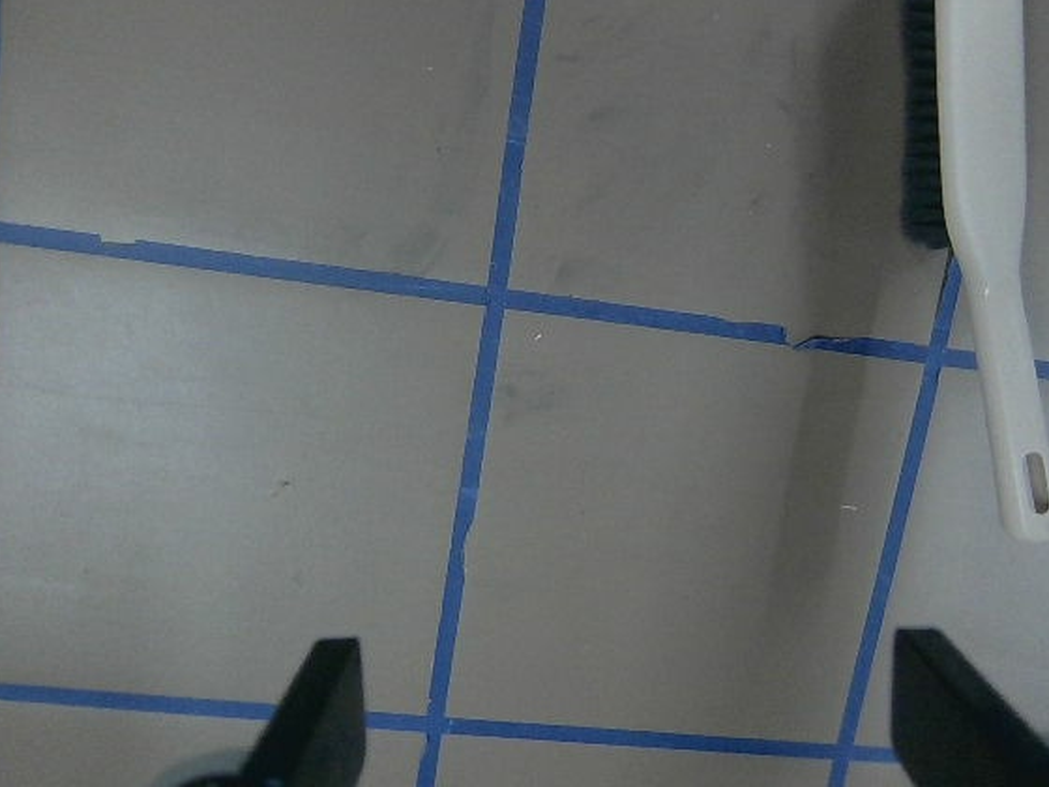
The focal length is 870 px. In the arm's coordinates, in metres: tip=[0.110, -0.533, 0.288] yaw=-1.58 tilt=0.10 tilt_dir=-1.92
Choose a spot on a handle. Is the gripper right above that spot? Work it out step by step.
Handle: at (1027, 491)
Where the gripper would land: (530, 380)
Gap right in the image ≈ 0.219 m
Gap up in the image ≈ -0.044 m
Image right, in the arm's axes = (cos(yaw), sin(yaw)) = (cos(-1.58), sin(-1.58)) = (-0.009, -1.000)
Image up, in the arm's axes = (-sin(yaw), cos(yaw)) = (1.000, -0.009)
Move = gap right · image right + gap up · image up = 0.219 · (-0.009, -1.000) + (-0.044) · (1.000, -0.009) = (-0.046, -0.219) m
Target = tip + move = (0.110, -0.533) + (-0.046, -0.219) = (0.064, -0.752) m
Length of the move = √((-0.046)² + (-0.219)²) = 0.224 m
Lined up (within 0.02 m)? 0.224 ≥ 0.02, so no
